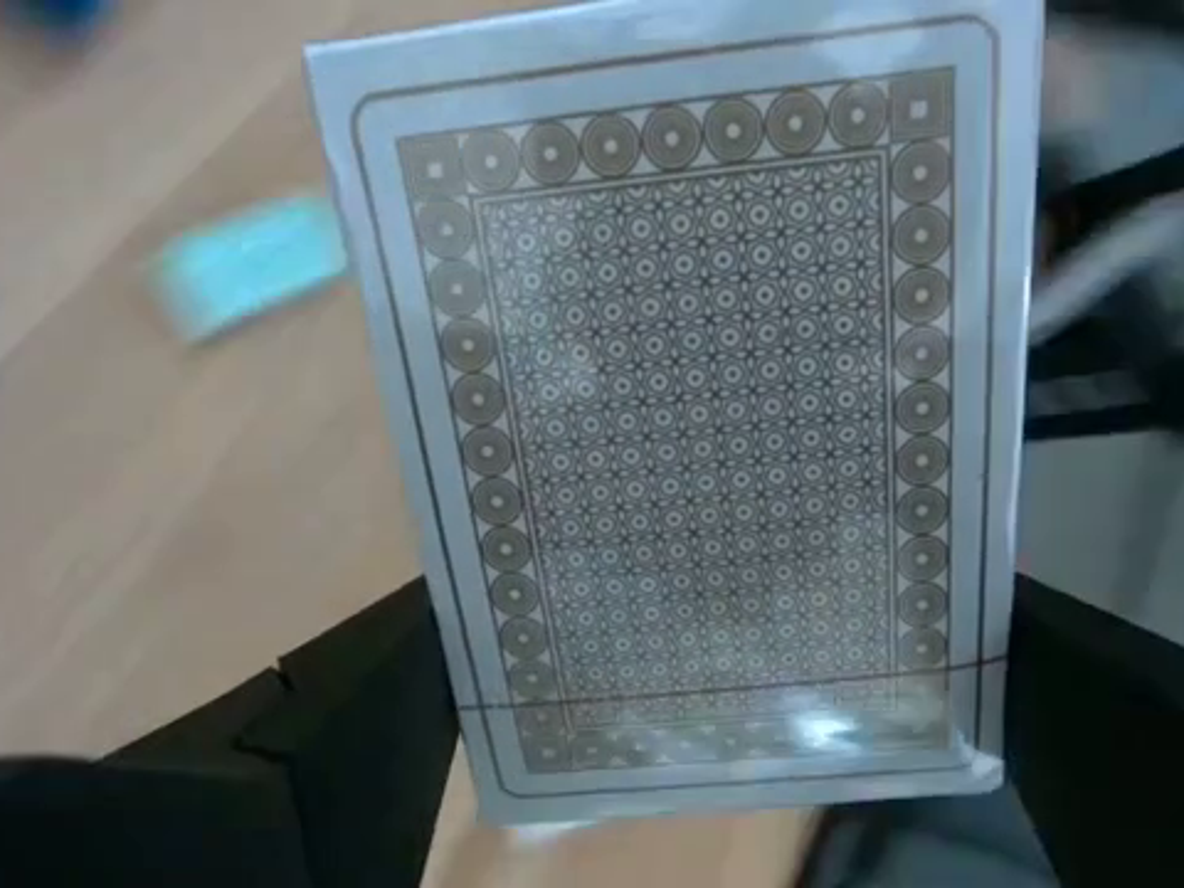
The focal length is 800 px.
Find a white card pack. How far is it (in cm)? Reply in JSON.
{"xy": [686, 423], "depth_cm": 8.4}
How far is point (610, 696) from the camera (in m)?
0.09
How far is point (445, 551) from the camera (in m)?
0.09
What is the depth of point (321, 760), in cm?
6.4
